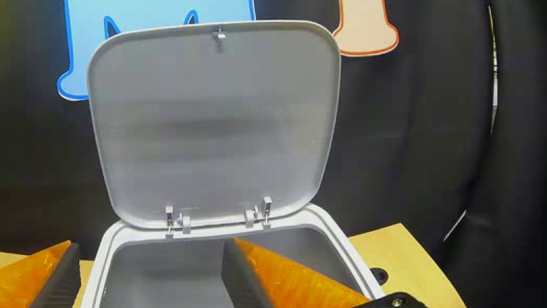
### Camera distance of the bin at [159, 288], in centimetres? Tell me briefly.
Looking through the camera, the bin at [159, 288] is about 29.6 cm away.

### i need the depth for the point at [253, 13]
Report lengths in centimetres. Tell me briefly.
The distance between the lens and the point at [253, 13] is 47.0 cm.

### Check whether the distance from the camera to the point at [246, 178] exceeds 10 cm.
yes

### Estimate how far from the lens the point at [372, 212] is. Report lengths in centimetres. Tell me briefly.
In this image, the depth of the point at [372, 212] is roughly 75.4 cm.

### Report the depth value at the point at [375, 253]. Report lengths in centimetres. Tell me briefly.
The range from the camera to the point at [375, 253] is 62.9 cm.

